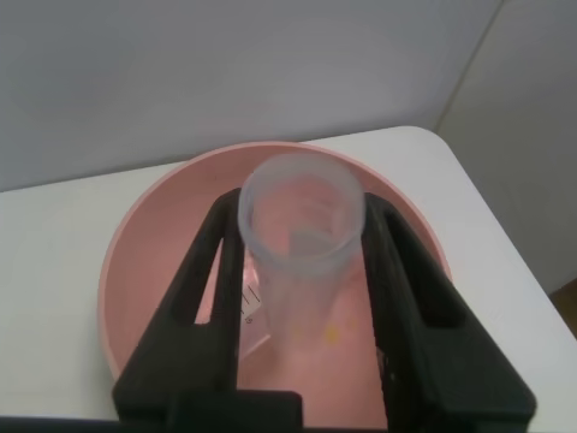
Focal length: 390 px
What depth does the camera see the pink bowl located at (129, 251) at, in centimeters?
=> 17
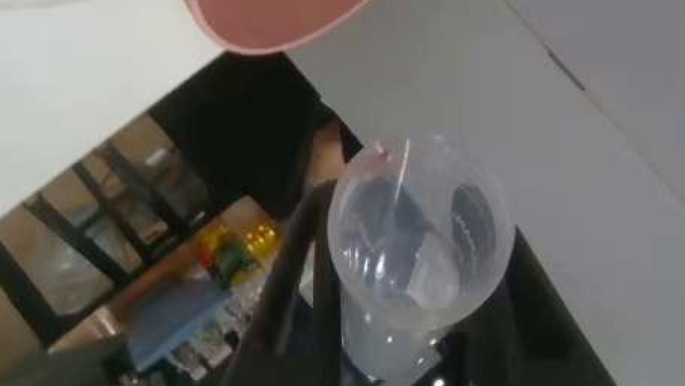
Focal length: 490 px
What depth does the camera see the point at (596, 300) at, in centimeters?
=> 46
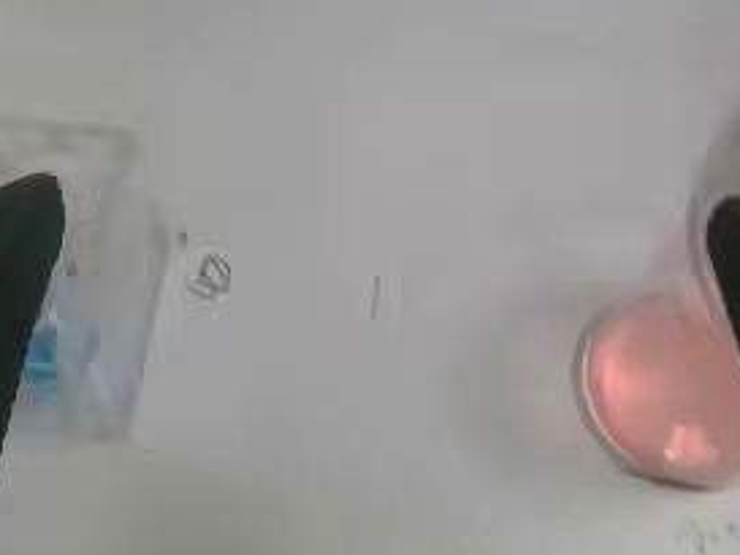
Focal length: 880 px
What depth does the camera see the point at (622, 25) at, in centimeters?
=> 41
